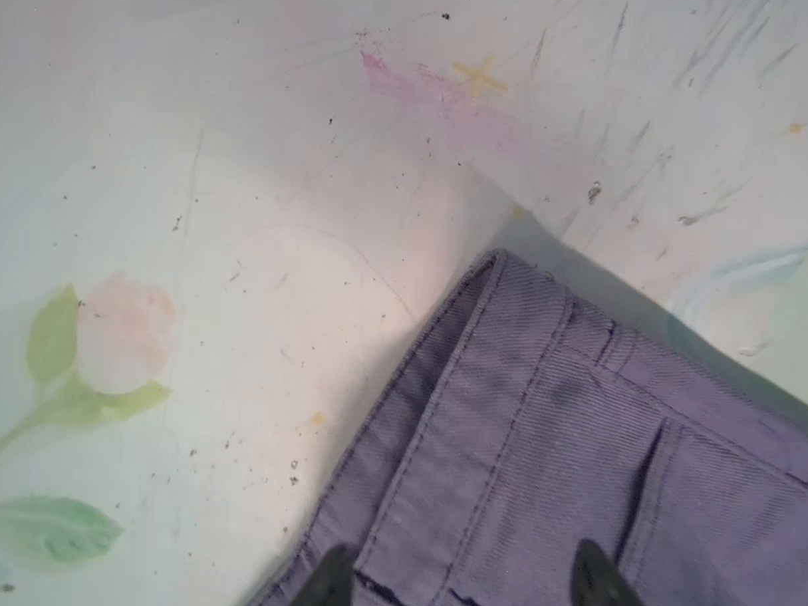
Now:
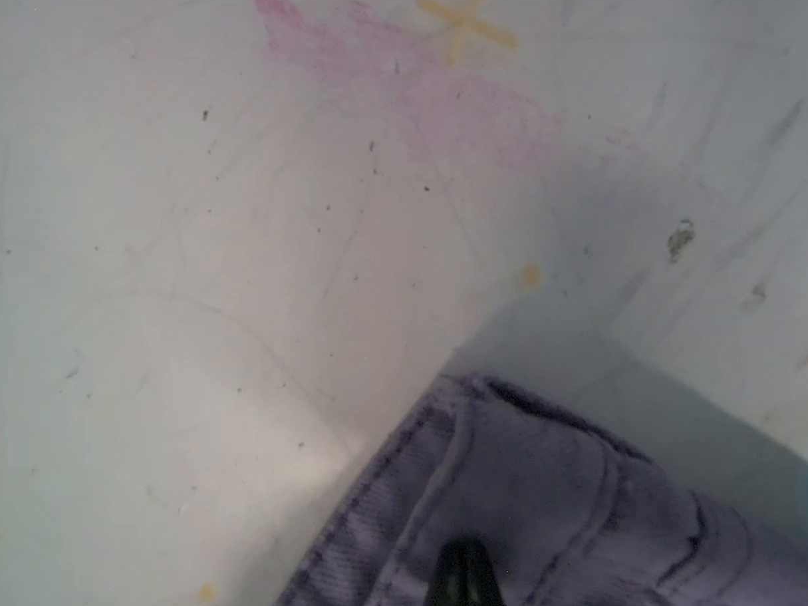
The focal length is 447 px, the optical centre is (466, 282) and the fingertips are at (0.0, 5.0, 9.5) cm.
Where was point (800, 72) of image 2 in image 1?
[647, 108]
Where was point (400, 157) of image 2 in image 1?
[444, 147]
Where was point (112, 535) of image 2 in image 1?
[255, 383]
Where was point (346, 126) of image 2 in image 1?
[413, 129]
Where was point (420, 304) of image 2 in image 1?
[456, 229]
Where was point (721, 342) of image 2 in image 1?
[618, 246]
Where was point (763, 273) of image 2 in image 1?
[636, 209]
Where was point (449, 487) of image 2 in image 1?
[486, 309]
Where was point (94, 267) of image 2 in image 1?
[254, 209]
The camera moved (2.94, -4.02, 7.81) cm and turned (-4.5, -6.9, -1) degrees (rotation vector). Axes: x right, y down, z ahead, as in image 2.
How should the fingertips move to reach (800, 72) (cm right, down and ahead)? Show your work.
Match in image 1: (647, 108)
Lens distortion: small
Corrected for the turn = (647, 108) rotated by (4.5, 6.9, 1) degrees = (725, 58)
Disparity in x = 725 - 800 = -75 px
Pixels from centre = 725 - 466 = 259 px
Depth = (focal length * move right - pixels from centre * move ahead) / disparity = (447 * 2.94 - 259 * 7.81) / (-75) = (1314.18 - 2022.79) / (-75) = -708.61 / (-75) = 9.4 cm
Right of the camera ~ 7.0 cm
Down from the camera ~ -4.2 cm
Offset = (right, down, depth) - fingertips = (7.0, -4.2, 9.4) - (0.0, 5.0, 9.5) = (7.0, -9.2, -0.1) cm
Is that point where the fingertips would close? no
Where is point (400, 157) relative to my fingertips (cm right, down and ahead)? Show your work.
Match in image 1: (444, 147)
Lens distortion: small
Corrected for the turn = (444, 147) rotated by (4.5, 6.9, 1) degrees = (501, 107)
Disparity in x = 501 - 400 = 101 px
Pixels from centre = 501 - 466 = 35 px
Depth = (focal length * move right - pixels from centre * move ahead) / disparity = (447 * 2.94 - 35 * 7.81) / 101 = (1314.18 - 273.35) / 101 = 1040.83 / 101 = 10.3 cm
Right of the camera ~ -1.5 cm
Down from the camera ~ -2.7 cm
Offset = (right, down, depth) - fingertips = (-1.5, -2.7, 10.3) - (0.0, 5.0, 9.5) = (-1.5, -7.7, 0.8) cm
Is that point where the fingertips would close? no
